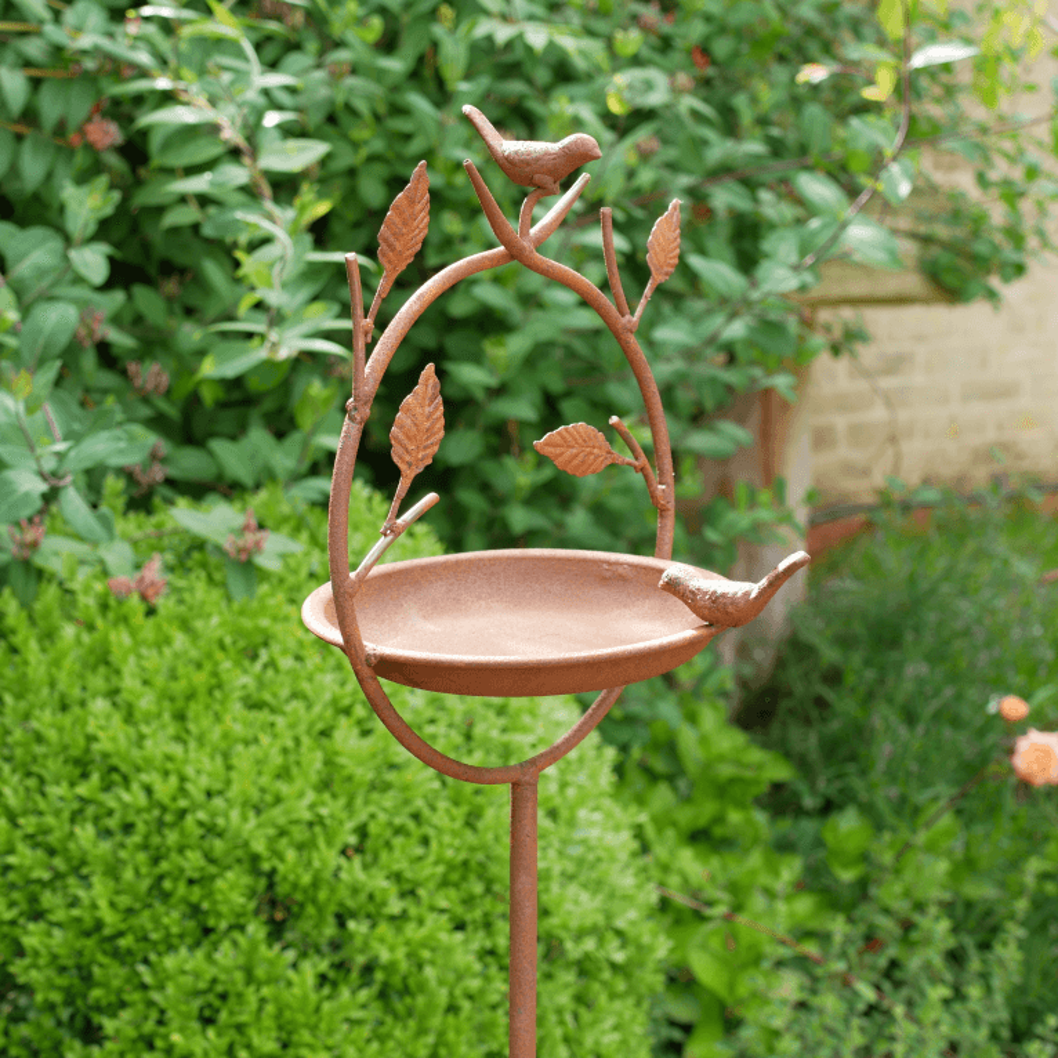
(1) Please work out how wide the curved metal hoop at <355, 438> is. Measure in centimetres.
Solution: I'd estimate 19.9 centimetres.
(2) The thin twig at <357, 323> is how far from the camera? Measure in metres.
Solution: About 0.855 metres.
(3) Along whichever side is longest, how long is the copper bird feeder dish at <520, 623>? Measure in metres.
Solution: It measures roughly 0.267 metres.
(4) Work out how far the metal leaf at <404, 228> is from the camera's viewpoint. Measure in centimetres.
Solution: Estimated at 86.0 centimetres.
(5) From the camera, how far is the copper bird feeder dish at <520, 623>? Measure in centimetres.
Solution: I'd estimate 101.8 centimetres.
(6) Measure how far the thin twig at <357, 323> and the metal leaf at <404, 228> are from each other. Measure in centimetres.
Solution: Estimated: 6.0 centimetres.
